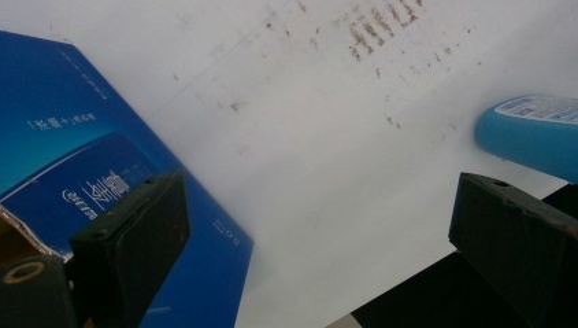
<question>what depth is the carton @ (81, 184) at
In metres, please.</question>
<answer>0.172</answer>
<question>Give me the range from the camera to the spot at pixel (354, 111). In metres, please.</question>
<answer>0.280</answer>
<question>Kindly provide the distance between the spot at pixel (260, 72) and the carton @ (81, 184). In metres, please.</question>
<answer>0.166</answer>
<question>How far is it from the spot at pixel (97, 205) over to the spot at pixel (354, 111) in metres?</question>
<answer>0.216</answer>
<question>Identify whichever of the spot at pixel (123, 77) and the spot at pixel (97, 205) lies farther from the camera.</question>
<answer>spot at pixel (123, 77)</answer>
<question>Distance of the spot at pixel (193, 125) from the lens in metres?</question>
<answer>0.283</answer>
<question>Tell me how far into the scene the spot at pixel (260, 72) sits, measured from the camera. In metres, please.</question>
<answer>0.270</answer>
<question>Tell me the distance from the viewpoint to the spot at pixel (97, 39). In metres, please.</question>
<answer>0.262</answer>
